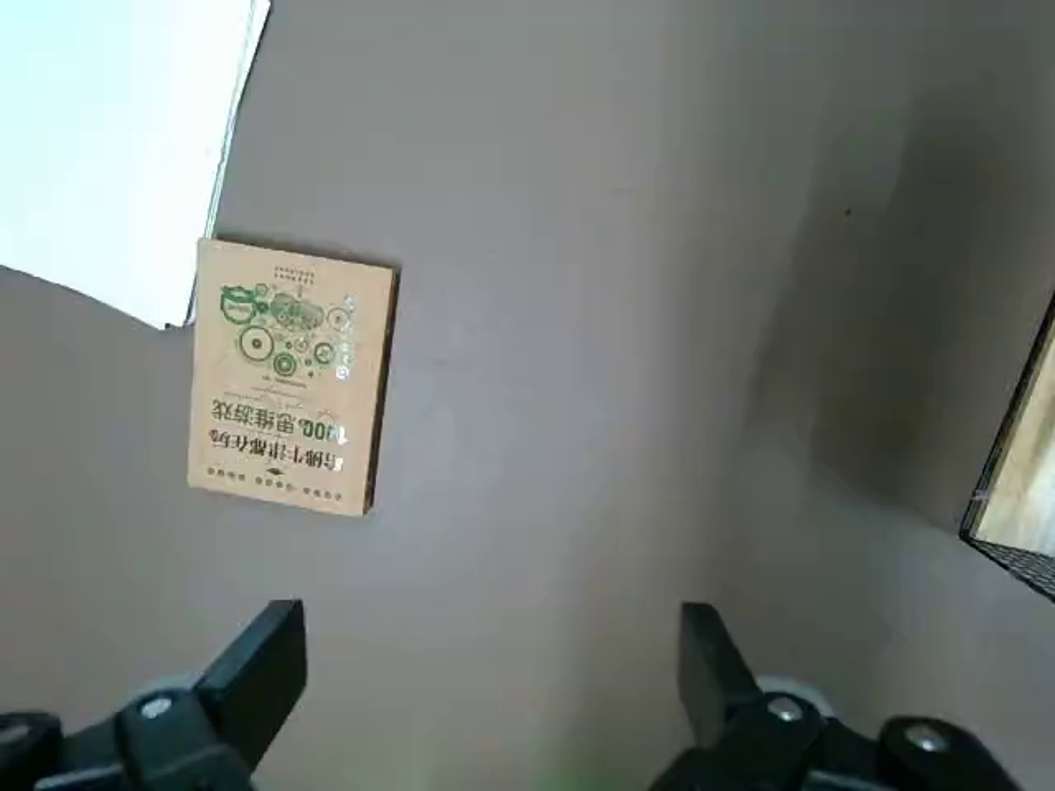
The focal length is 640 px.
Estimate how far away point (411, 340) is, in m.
0.572
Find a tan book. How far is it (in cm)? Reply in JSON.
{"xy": [294, 376], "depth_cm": 56.8}
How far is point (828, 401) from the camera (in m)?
0.561
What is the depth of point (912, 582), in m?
0.591
